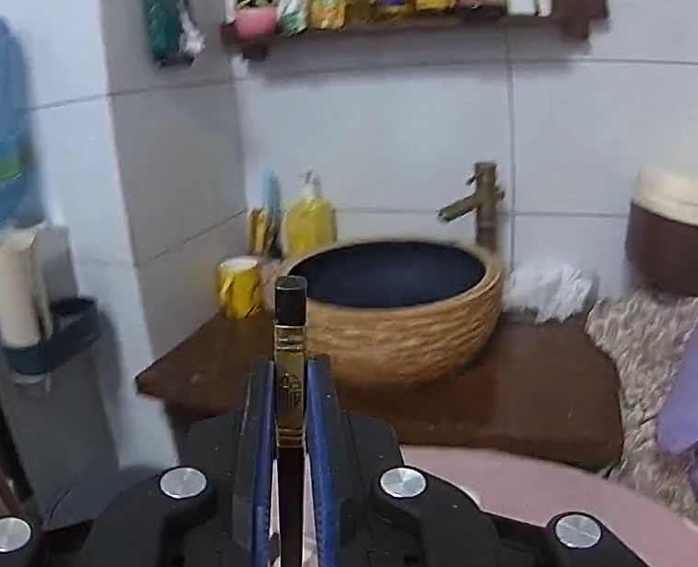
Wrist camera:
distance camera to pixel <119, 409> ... 1085 mm
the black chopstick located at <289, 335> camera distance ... 120 mm
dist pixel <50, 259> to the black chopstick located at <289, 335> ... 968 mm
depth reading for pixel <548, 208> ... 1065 mm
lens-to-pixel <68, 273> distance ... 974 mm
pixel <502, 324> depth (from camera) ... 1033 mm
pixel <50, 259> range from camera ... 930 mm
